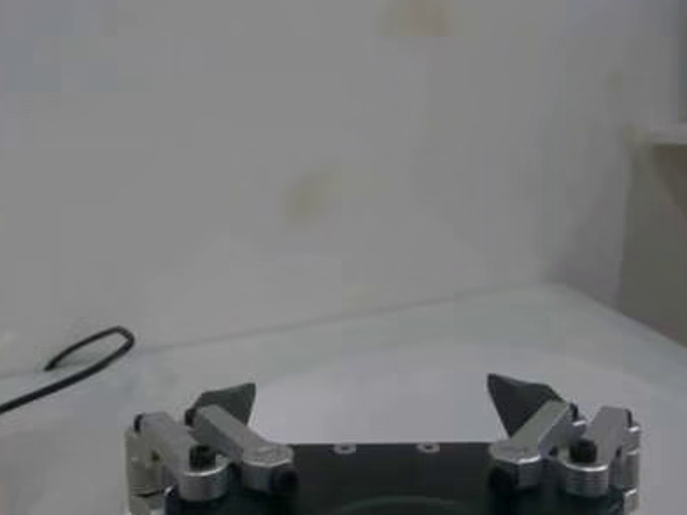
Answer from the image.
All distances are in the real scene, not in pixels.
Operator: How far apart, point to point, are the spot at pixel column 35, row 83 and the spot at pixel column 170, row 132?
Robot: Around 14.1 centimetres.
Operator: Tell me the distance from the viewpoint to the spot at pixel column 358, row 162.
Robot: Depth: 63.7 centimetres.
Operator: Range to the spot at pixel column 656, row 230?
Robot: Around 69.0 centimetres.
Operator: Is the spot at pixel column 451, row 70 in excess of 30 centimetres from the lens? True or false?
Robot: True.
